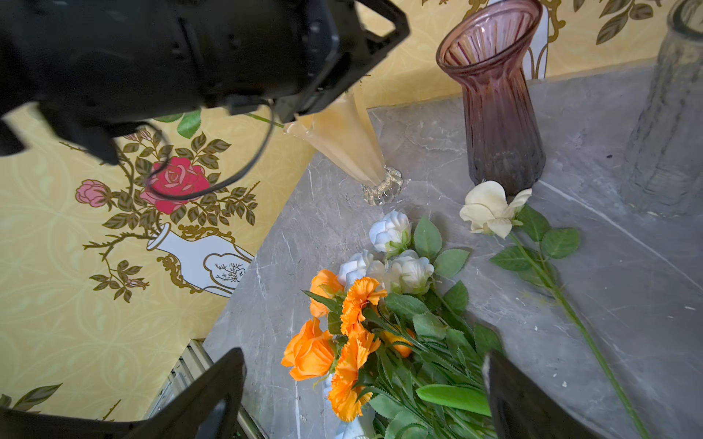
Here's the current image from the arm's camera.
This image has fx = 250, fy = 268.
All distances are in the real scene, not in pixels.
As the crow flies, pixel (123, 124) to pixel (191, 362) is 63.1 cm.
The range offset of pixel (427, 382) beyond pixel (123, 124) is 14.1 cm.
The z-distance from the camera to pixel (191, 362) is 56.6 cm.
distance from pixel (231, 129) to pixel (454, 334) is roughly 65.8 cm
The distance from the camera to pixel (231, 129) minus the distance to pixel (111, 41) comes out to 54.2 cm.
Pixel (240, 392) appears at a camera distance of 9.4 cm.
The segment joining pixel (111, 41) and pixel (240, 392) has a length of 13.5 cm.
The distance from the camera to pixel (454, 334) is 29.1 cm.
